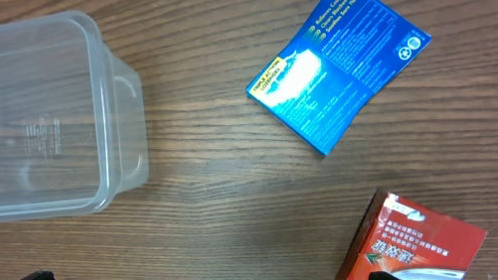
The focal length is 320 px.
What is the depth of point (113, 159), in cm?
20.6
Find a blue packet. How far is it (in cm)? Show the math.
Pixel: (355, 44)
Edges: (299, 32), (374, 95)
Size in pixels = √((374 - 299)² + (95 - 32)²) = 98 px
Physical size ≈ 7.3 cm
Depth = focal length · physical size / size in pixels = 320 · 7.3 / 98 = 23.8 cm
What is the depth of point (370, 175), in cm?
26.5
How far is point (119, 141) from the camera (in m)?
0.218
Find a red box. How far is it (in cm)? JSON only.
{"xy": [415, 243], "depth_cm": 22.8}
